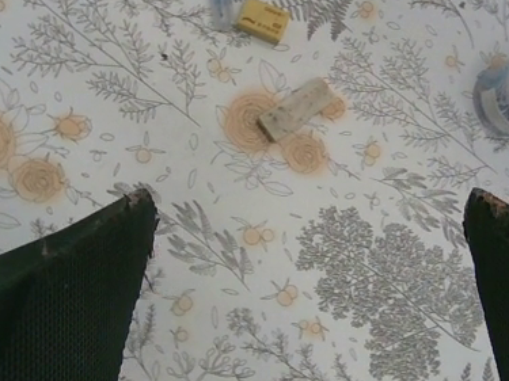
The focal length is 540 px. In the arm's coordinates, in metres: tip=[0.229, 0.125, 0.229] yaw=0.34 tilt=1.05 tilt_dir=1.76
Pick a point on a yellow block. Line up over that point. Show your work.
Yellow block: pixel (264, 21)
Going straight down, the gripper lands at: (230, 211)
Gap right in the picture ≈ 0.018 m
Gap up in the picture ≈ 0.129 m
Picture right, in the arm's axes = (cos(yaw), sin(yaw)) = (cos(0.34), sin(0.34)) = (0.943, 0.333)
Picture up, in the arm's axes = (-sin(yaw), cos(yaw)) = (-0.333, 0.943)
Move = gap right * picture right + gap up * picture up = 0.018 * (0.943, 0.333) + 0.129 * (-0.333, 0.943) = (-0.026, 0.128) m
Target = tip + move = (0.229, 0.125) + (-0.026, 0.128) = (0.203, 0.253) m
Length of the move = sqrt((-0.026)^2 + 0.128^2) = 0.131 m
Lined up before the move (within 0.02 m)? 0.131 >= 0.02, so no
